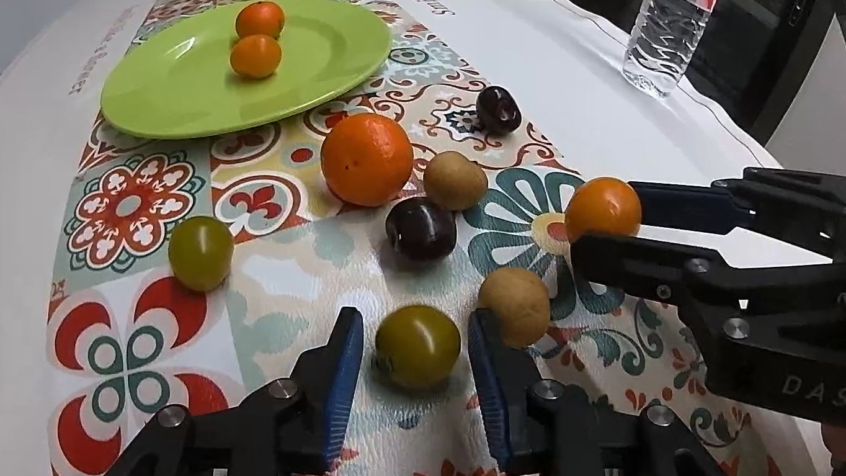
Operator: Could you check which is nearer to the camera, the small round yellow-green tomato seen at column 418, row 344 or the green plate?
Robot: The small round yellow-green tomato.
Operator: Jaw opening for the small round yellow-green tomato seen at column 418, row 344? Roughly is fine.
Robot: Approx. 1 inch.
Operator: Compute the norm of the vector from the small round yellow-green tomato seen at column 418, row 344 to the green plate seen at column 177, row 86. Roughly is fine.
Robot: Approx. 10 inches.
